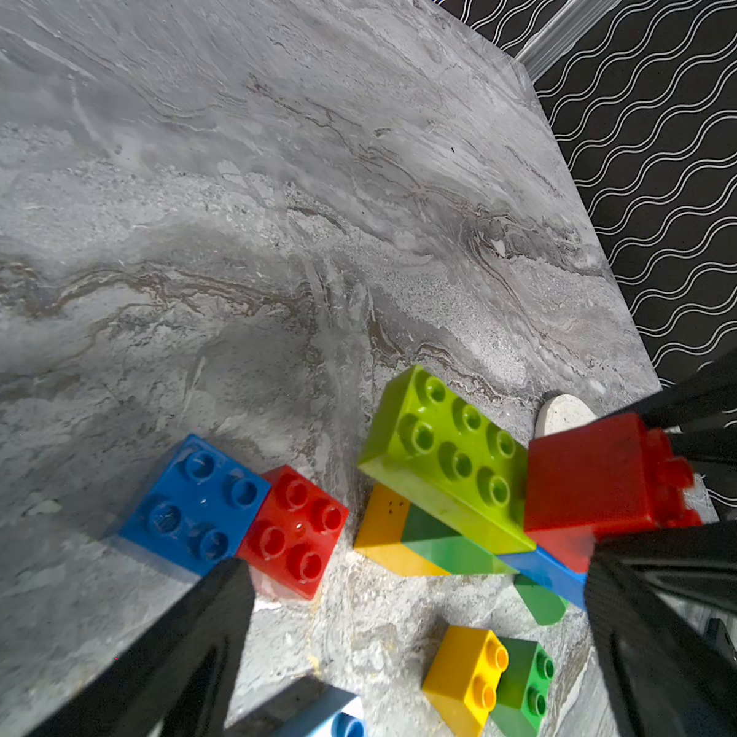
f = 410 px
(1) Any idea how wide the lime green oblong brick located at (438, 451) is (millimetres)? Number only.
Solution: 35
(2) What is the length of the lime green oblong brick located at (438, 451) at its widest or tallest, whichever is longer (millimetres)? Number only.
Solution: 58
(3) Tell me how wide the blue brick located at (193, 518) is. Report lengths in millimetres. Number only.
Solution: 31
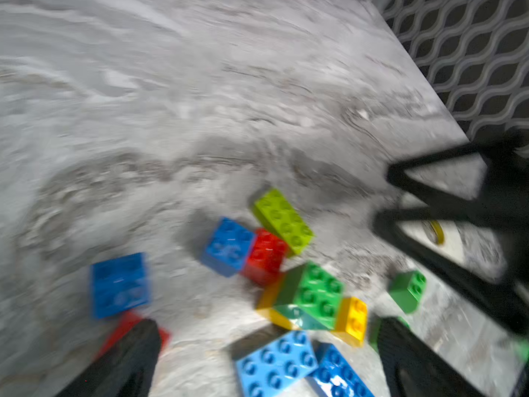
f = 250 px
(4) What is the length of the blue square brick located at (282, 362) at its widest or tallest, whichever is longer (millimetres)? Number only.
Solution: 64
